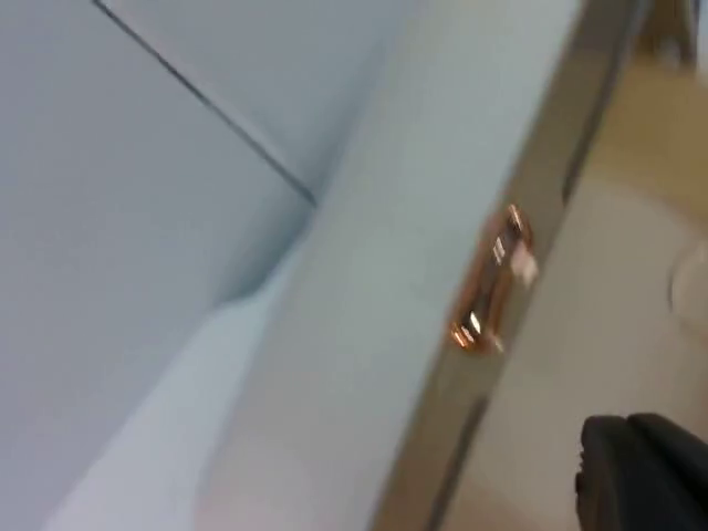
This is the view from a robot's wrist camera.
Is the camera more than 9.2 inches away from the point at (651, 352)?
=> yes
closer one? the point at (597, 492) / the point at (69, 319)
=> the point at (597, 492)
Less than 40 inches between the lens and the point at (152, 243)?
=> yes
please estimate depth for the point at (604, 462)
=> 4.0 inches
